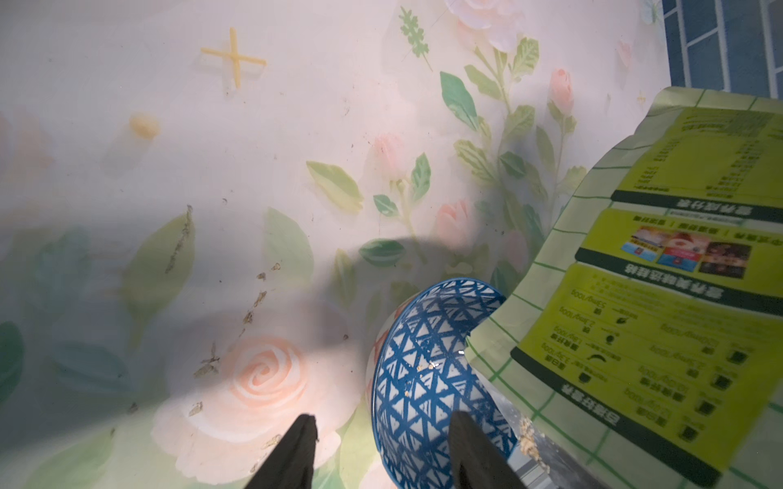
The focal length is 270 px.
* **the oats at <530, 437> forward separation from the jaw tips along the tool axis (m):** 0.024
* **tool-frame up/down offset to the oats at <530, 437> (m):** 0.050 down
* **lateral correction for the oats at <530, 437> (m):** 0.075 to the right
